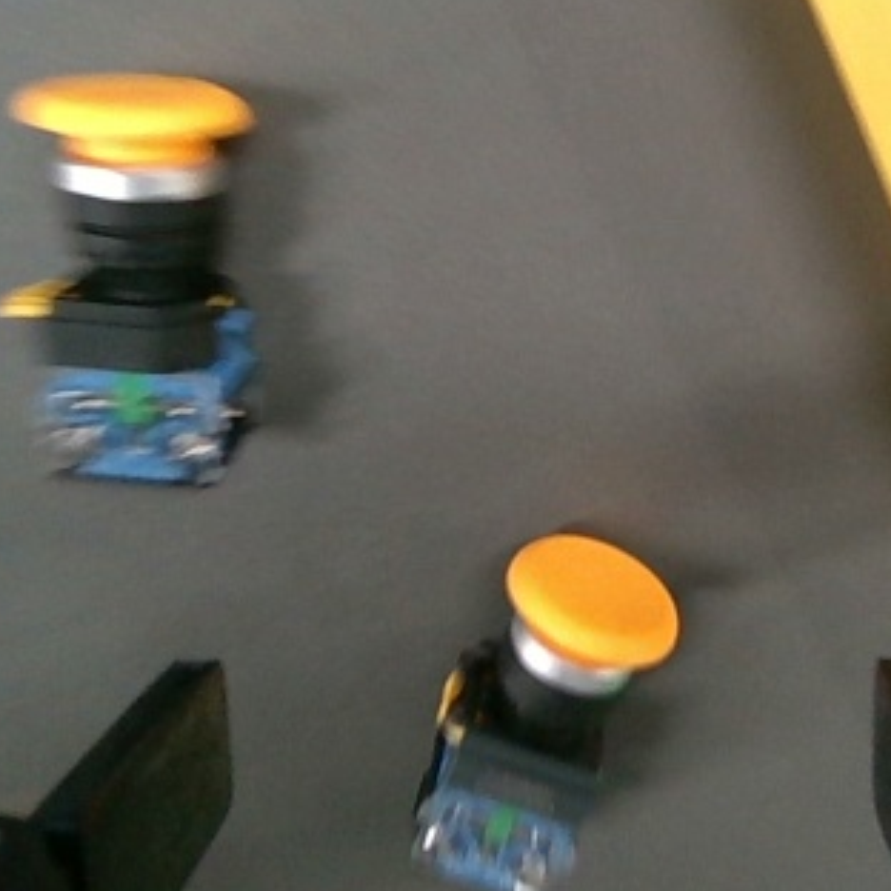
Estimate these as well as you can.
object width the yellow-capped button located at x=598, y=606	0.038m.
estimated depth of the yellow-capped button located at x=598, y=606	0.231m.
